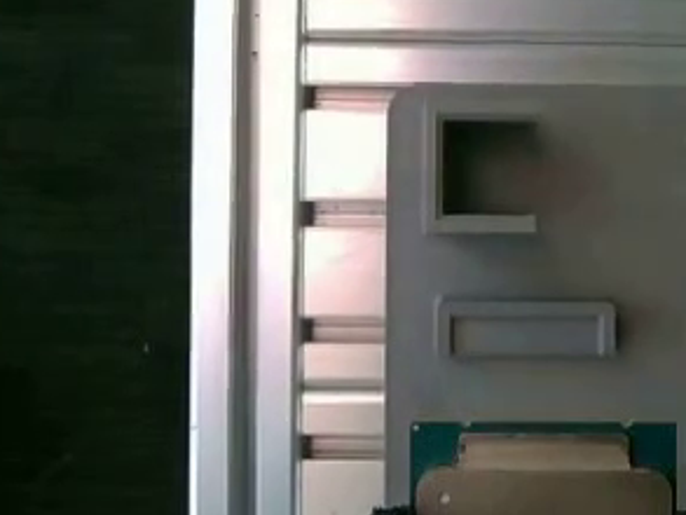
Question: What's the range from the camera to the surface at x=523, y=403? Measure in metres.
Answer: 0.312 metres

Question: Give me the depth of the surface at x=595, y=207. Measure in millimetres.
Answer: 304 millimetres

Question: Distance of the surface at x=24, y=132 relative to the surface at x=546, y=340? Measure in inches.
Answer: 41.0 inches

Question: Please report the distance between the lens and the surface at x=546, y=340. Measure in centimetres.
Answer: 29.9 centimetres

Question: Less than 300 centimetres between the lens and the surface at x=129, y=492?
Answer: Yes

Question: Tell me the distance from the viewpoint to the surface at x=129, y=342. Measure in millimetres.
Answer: 1214 millimetres

